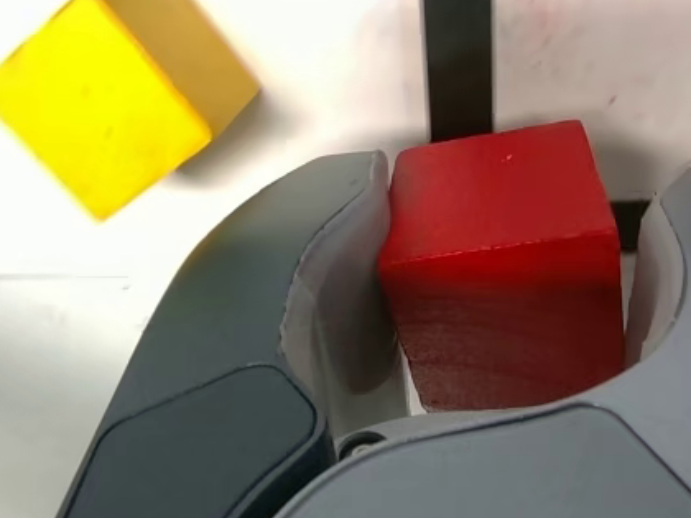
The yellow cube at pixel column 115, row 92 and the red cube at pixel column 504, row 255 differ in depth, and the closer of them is the red cube.
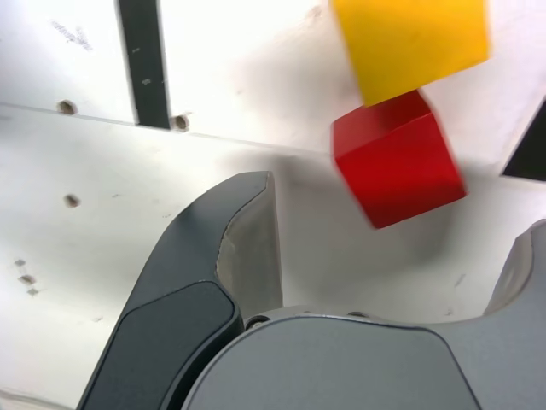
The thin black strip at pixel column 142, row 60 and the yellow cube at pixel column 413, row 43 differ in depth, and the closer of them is the yellow cube.
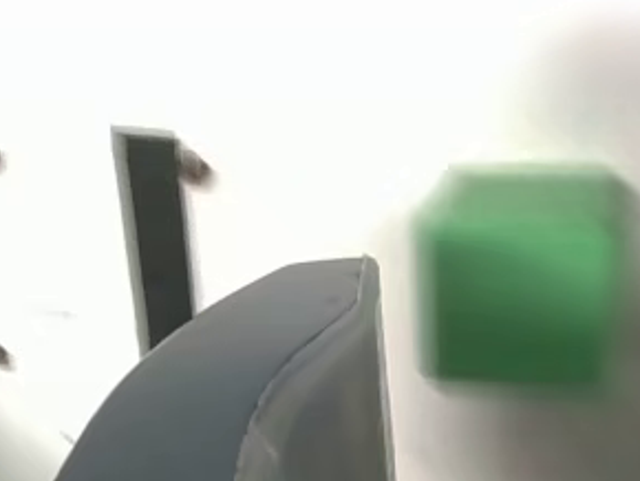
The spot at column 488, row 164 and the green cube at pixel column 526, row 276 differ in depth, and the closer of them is the green cube at pixel column 526, row 276.
